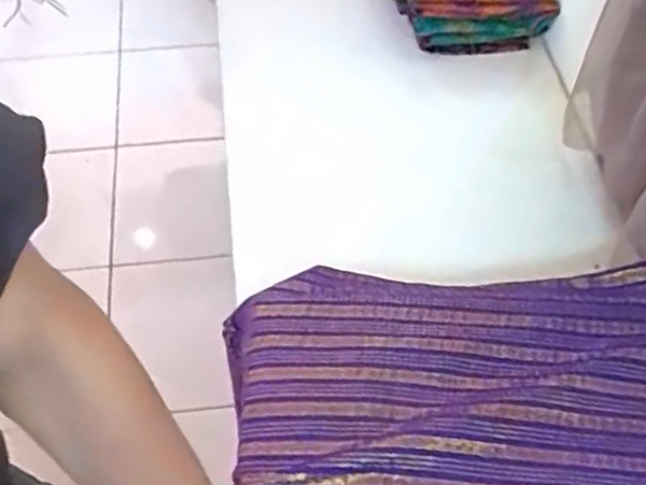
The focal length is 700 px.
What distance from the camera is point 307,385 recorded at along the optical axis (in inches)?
24.11

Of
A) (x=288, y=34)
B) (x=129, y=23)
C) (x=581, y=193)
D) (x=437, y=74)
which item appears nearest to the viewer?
(x=581, y=193)

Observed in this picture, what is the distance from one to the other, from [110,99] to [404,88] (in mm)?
1880

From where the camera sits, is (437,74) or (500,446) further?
(437,74)

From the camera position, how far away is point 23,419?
0.369 metres

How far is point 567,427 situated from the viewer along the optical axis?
591 millimetres

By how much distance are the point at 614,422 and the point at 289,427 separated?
0.282 meters

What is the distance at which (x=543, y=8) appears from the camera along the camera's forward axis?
1.033m

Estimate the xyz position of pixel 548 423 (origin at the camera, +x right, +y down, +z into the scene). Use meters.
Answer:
(0.193, 0.155, 0.588)

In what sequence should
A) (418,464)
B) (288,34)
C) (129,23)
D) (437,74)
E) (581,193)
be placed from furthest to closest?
(129,23)
(288,34)
(437,74)
(581,193)
(418,464)

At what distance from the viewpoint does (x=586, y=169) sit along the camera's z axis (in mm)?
886

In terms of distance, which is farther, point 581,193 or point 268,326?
point 581,193

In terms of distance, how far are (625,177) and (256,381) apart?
0.499m

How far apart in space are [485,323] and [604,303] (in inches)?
4.87

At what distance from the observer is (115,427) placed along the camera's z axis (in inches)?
15.51

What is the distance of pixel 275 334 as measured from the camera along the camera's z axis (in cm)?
64.4

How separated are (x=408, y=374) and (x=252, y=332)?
15.1cm

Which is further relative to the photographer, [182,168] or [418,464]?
[182,168]

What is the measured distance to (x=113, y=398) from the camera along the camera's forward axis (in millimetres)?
392

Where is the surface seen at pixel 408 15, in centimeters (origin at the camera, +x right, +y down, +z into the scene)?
(12.8, -33.7, 107.8)

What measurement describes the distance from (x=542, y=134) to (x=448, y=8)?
250mm

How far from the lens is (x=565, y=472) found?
57.0cm

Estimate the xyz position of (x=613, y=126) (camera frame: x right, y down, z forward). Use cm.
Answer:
(33.1, -13.1, 81.3)
